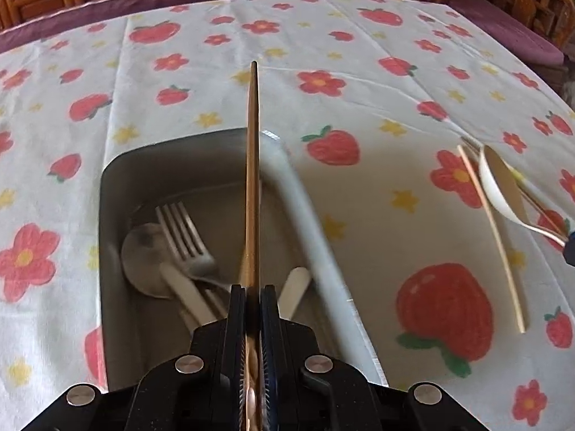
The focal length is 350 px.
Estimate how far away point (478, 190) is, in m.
0.271
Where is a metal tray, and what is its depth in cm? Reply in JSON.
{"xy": [195, 169], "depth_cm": 25.3}
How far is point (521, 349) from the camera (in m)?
0.182
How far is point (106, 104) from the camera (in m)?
0.354
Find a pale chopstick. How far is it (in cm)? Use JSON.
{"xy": [470, 167], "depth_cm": 28.5}
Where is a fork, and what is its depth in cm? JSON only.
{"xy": [189, 249], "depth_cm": 22.7}
